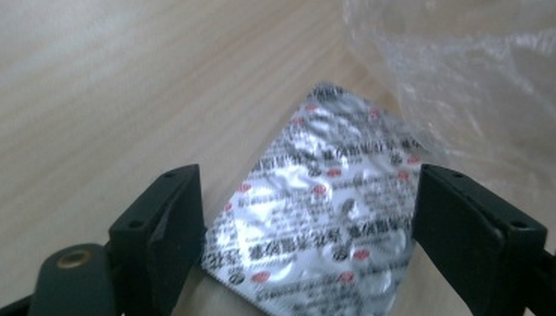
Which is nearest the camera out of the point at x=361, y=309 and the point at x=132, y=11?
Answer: The point at x=361, y=309
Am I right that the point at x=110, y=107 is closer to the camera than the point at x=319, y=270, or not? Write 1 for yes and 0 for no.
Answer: 0
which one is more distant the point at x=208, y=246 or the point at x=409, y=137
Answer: The point at x=409, y=137
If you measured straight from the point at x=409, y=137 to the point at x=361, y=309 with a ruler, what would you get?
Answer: Approx. 5.8 centimetres
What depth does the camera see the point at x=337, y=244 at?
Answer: Approx. 8.9 centimetres
